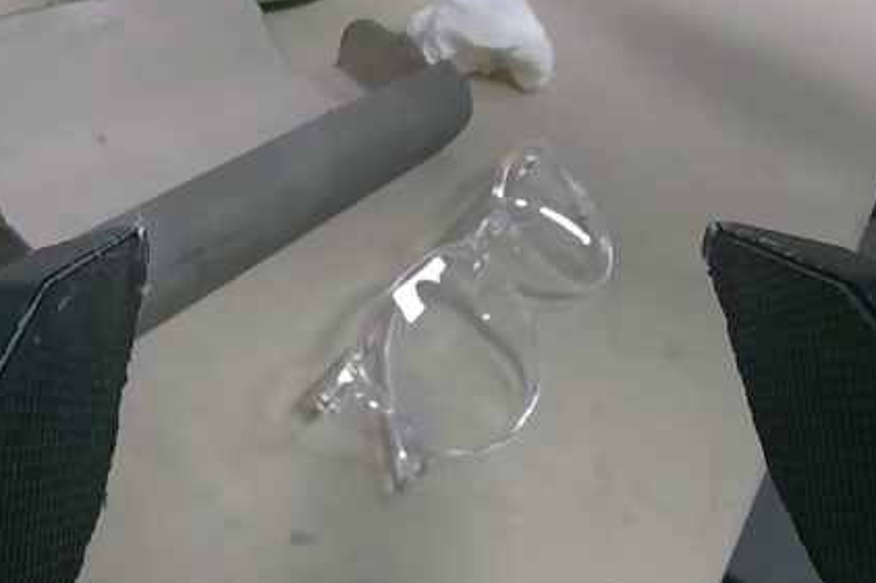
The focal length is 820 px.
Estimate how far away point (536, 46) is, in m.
0.292
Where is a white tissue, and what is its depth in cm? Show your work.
Location: (488, 30)
Edge pixels: (448, 2), (538, 88)
Apparent size = √((538 − 448)² + (88 − 2)²) = 124 px
True size ≈ 4.5 cm
Depth = focal length × true size / apparent size = 820 × 4.5 / 124 = 29.8 cm
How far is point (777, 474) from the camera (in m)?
0.086
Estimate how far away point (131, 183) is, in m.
0.215
